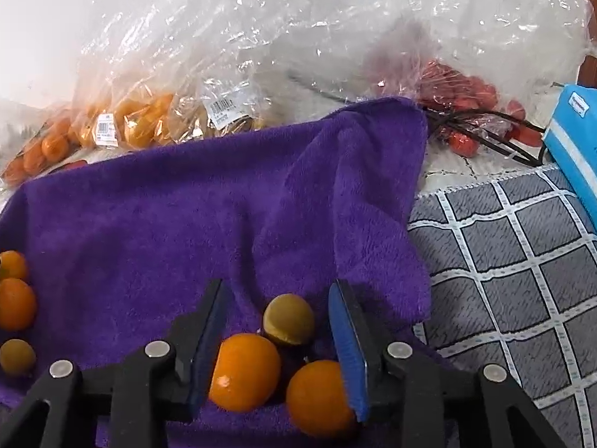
> To grasp the yellow-green fruit, what opening width is needed?
[A] 2.4 cm
[B] 4.8 cm
A
> distance camera the yellow-green fruit
[A] 13.9 cm
[B] 20.5 cm
A
> The purple terry towel or the grey checked cloth: which one is farther away from the camera?
[A] the grey checked cloth
[B] the purple terry towel
B
